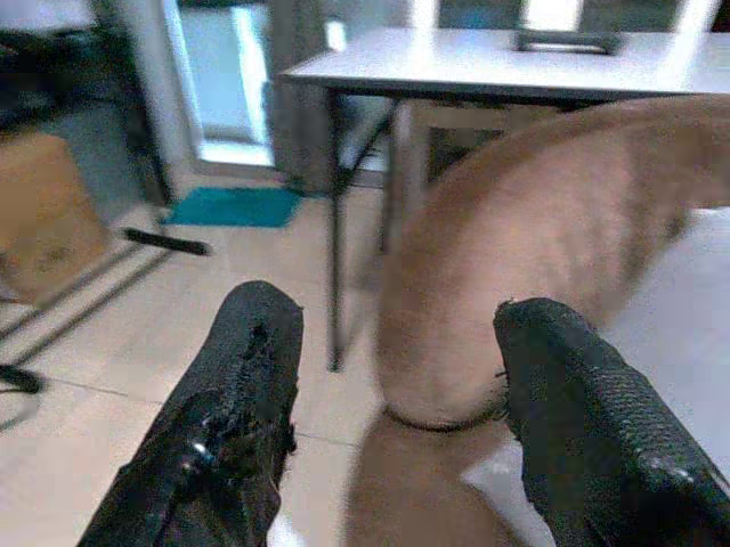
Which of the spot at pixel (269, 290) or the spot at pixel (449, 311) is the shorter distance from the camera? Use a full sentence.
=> In the depth comparison of the spot at pixel (269, 290) and the spot at pixel (449, 311), the closer one is the spot at pixel (269, 290).
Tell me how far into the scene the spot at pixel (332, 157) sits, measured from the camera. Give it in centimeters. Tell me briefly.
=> The spot at pixel (332, 157) sits 83.7 centimetres from the camera.
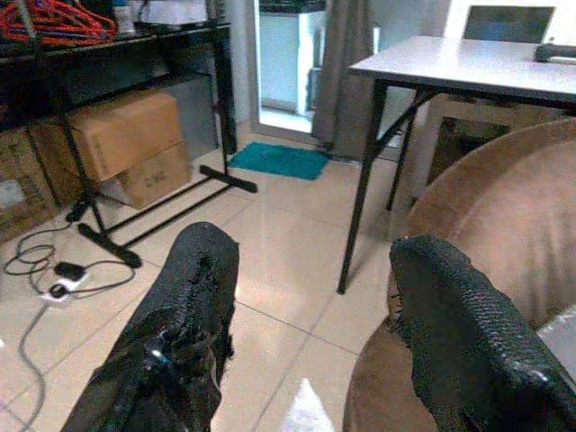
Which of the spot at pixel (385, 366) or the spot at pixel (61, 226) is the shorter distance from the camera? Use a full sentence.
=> In the depth comparison of the spot at pixel (385, 366) and the spot at pixel (61, 226), the closer one is the spot at pixel (385, 366).
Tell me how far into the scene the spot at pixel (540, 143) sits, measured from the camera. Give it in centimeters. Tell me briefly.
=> The spot at pixel (540, 143) sits 53.5 centimetres from the camera.
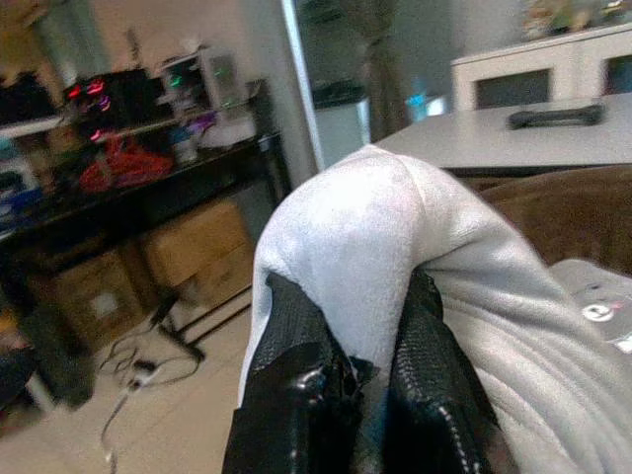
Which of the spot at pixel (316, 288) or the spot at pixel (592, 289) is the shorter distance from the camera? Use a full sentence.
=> In the depth comparison of the spot at pixel (316, 288) and the spot at pixel (592, 289), the closer one is the spot at pixel (316, 288).
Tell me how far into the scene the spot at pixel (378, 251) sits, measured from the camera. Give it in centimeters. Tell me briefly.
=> The spot at pixel (378, 251) sits 6.5 centimetres from the camera.
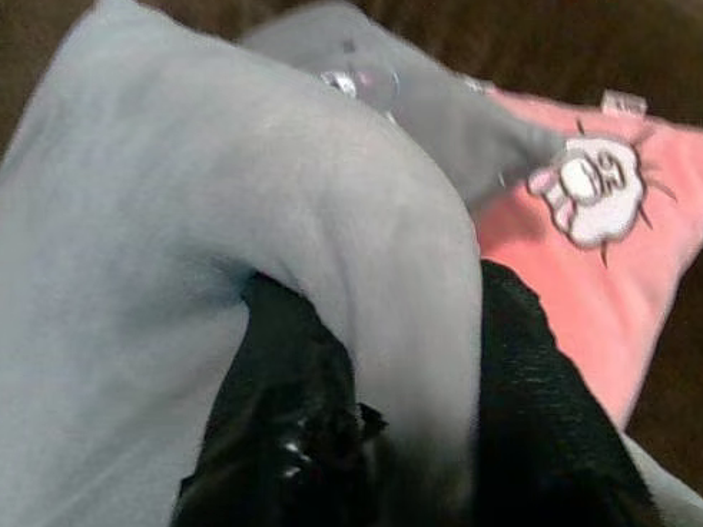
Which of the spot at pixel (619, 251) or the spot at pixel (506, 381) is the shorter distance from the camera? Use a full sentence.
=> In the depth comparison of the spot at pixel (619, 251) and the spot at pixel (506, 381), the closer one is the spot at pixel (506, 381).
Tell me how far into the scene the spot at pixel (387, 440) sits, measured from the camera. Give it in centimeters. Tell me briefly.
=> The spot at pixel (387, 440) sits 6.4 centimetres from the camera.
